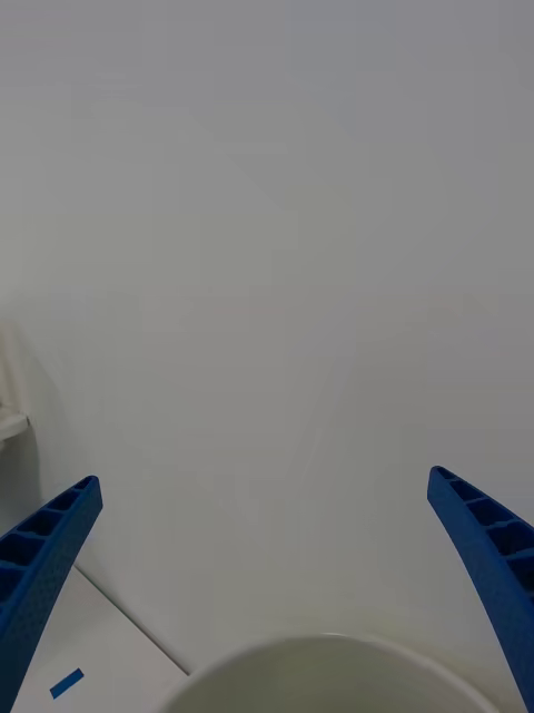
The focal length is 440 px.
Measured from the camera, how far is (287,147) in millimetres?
261

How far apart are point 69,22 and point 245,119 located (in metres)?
0.221

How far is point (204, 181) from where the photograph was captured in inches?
12.34

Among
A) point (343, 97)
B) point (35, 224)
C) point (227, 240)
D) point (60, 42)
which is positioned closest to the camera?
point (343, 97)

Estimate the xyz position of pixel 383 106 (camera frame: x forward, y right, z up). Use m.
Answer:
(0.213, 0.058, 0.124)

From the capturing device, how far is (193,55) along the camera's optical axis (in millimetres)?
287

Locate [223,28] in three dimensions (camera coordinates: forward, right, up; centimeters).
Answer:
(26.7, -2.6, 20.3)

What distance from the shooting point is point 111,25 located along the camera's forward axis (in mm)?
331

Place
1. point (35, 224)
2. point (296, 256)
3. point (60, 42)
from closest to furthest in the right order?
point (296, 256), point (60, 42), point (35, 224)

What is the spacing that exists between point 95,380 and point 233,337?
25.2 cm

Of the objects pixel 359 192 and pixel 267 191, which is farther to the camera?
pixel 267 191

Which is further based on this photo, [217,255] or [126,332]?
[126,332]

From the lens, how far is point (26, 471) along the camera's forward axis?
0.730 m

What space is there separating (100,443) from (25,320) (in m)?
0.214

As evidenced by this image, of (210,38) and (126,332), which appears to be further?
(126,332)

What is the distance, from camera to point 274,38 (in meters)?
0.248

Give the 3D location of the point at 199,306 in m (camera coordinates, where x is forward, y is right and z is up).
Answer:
(0.341, -0.051, 0.039)

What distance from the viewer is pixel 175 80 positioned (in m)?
0.302

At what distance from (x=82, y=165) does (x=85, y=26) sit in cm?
10.7

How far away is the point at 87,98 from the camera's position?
0.373 m

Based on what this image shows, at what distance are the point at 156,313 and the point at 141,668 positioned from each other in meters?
0.432

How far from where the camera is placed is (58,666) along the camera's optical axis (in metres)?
0.542

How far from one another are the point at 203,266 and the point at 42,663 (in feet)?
1.857
